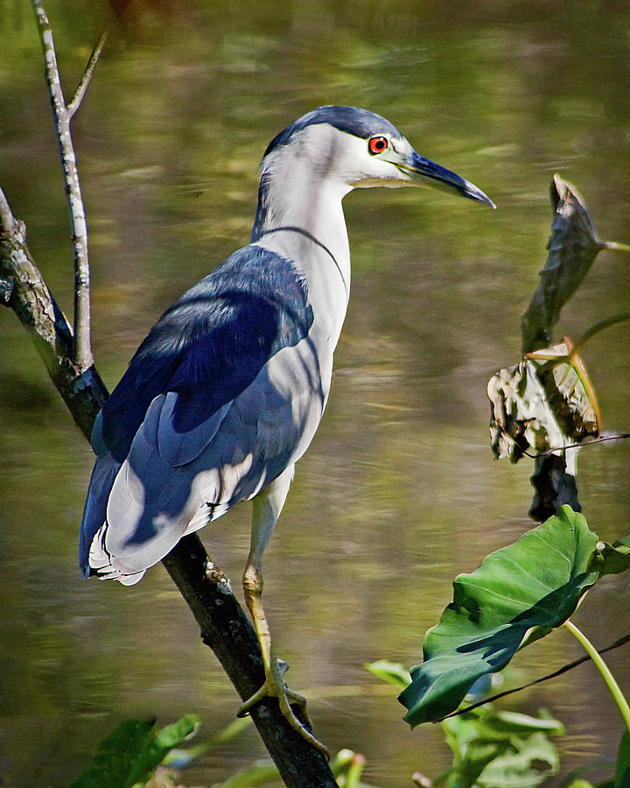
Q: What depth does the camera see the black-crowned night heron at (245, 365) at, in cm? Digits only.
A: 92.2
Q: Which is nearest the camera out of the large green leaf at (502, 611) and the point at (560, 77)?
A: large green leaf at (502, 611)
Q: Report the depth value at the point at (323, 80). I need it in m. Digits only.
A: 1.159
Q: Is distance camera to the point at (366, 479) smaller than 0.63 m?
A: No.
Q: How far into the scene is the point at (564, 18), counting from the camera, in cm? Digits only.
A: 114.3
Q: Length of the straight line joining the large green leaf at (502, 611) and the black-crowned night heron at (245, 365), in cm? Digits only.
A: 25.0
